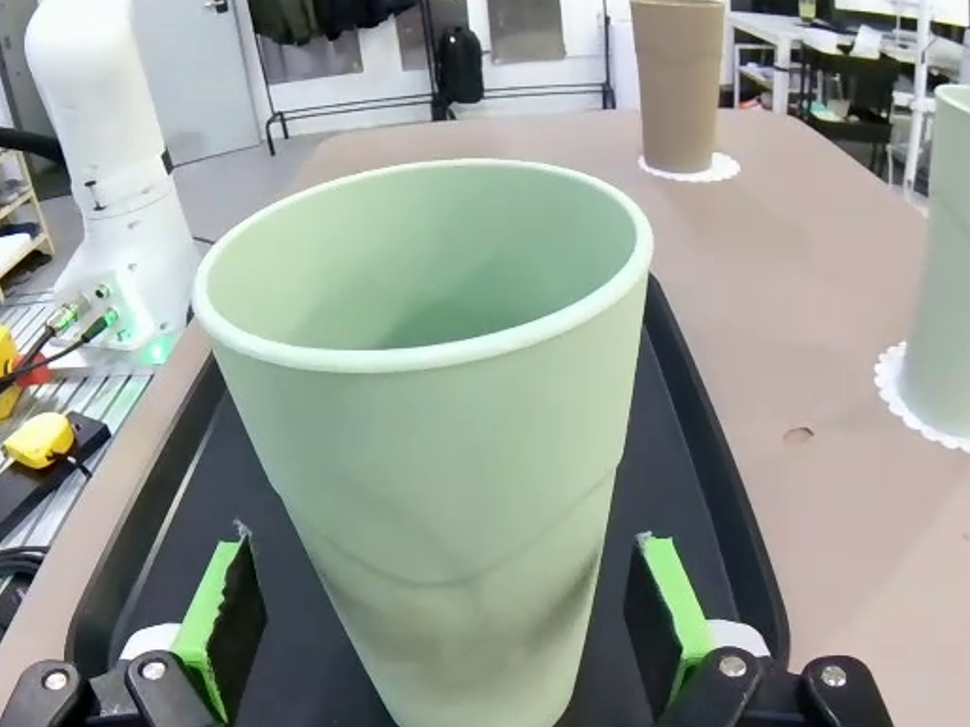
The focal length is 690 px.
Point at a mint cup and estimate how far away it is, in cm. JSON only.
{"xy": [420, 324], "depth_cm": 17.6}
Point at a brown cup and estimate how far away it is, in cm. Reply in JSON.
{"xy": [677, 31], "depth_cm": 49.5}
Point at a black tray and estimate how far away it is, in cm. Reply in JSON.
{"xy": [313, 724], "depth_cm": 20.2}
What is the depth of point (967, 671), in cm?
17.1
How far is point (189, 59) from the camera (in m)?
3.546
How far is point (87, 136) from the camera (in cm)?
58.5
